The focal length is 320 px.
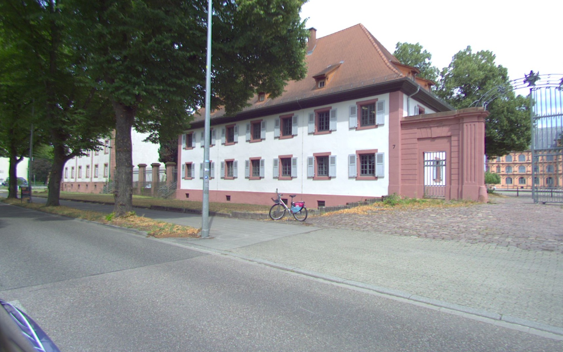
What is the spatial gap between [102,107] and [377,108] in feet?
53.5

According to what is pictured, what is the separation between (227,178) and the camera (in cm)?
2760

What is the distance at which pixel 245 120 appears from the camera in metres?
26.2

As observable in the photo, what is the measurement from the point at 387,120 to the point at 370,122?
195 inches

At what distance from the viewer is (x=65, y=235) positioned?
902 centimetres

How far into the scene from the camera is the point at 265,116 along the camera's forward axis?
81.1 feet

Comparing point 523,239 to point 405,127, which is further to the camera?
point 405,127

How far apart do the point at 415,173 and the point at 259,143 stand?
12.1 metres

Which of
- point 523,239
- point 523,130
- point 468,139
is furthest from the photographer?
point 523,130

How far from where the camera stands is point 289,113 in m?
23.1

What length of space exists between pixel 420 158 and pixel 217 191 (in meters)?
17.4

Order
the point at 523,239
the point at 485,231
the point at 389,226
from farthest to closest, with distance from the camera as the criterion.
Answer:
the point at 389,226, the point at 485,231, the point at 523,239

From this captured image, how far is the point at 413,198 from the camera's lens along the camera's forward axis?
17237 mm

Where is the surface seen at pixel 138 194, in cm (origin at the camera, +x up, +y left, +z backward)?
(-218, 1729, -3878)

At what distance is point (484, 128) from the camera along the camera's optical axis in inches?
600

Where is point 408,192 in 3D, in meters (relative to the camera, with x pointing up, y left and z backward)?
(-0.88, -6.95, -17.42)

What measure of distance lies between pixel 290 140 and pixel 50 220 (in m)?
14.6

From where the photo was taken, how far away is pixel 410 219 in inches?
433

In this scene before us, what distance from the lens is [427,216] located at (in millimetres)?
11508

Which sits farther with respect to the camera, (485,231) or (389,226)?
(389,226)

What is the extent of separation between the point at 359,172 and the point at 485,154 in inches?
256

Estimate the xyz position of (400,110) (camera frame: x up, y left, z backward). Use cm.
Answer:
(353, -664, -1768)
